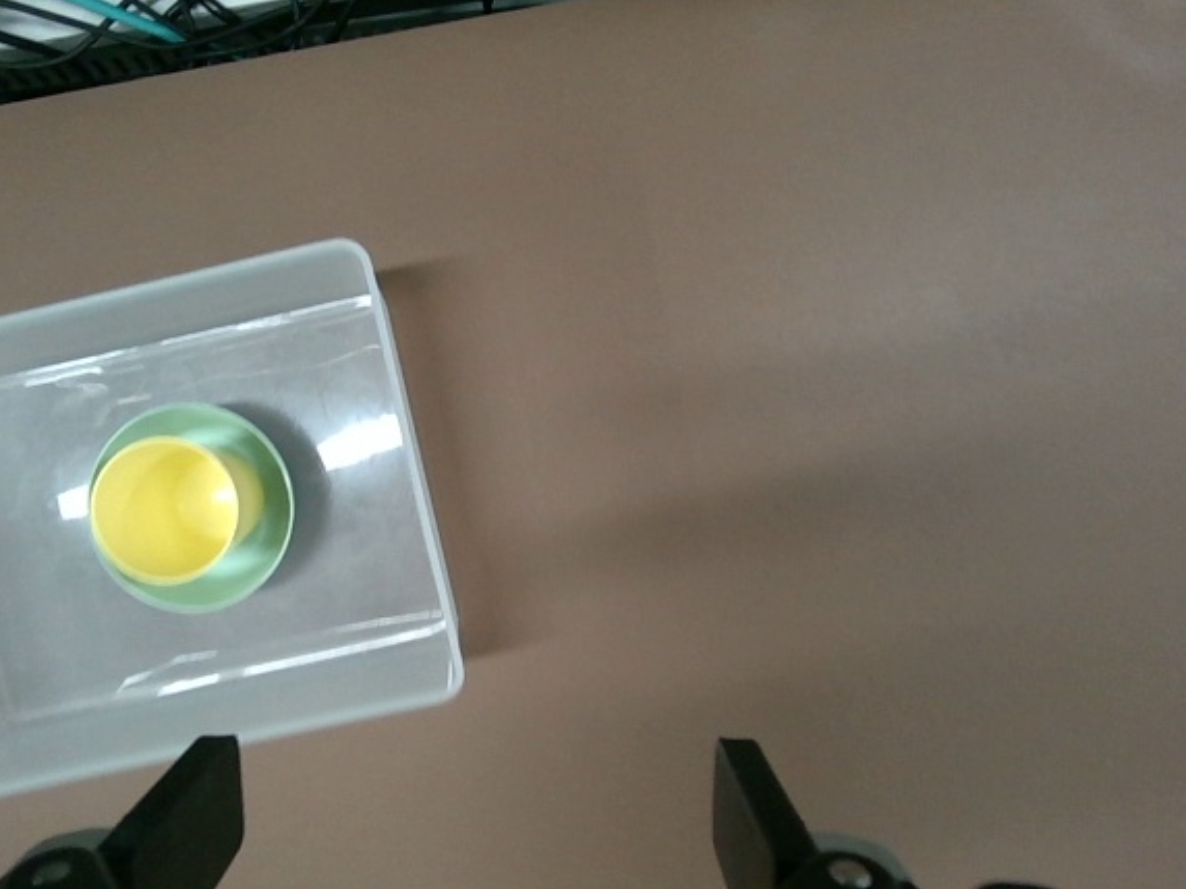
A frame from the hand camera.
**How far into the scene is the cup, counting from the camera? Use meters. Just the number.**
0.452

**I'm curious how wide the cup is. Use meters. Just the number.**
0.084

